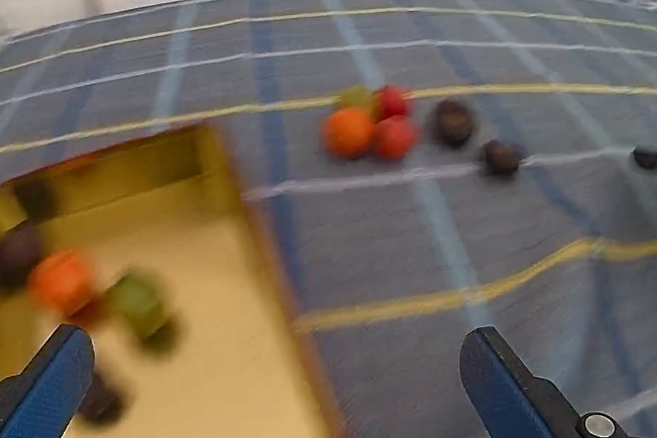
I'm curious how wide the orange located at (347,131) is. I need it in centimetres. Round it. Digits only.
4

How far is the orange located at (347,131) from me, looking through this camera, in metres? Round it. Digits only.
0.33

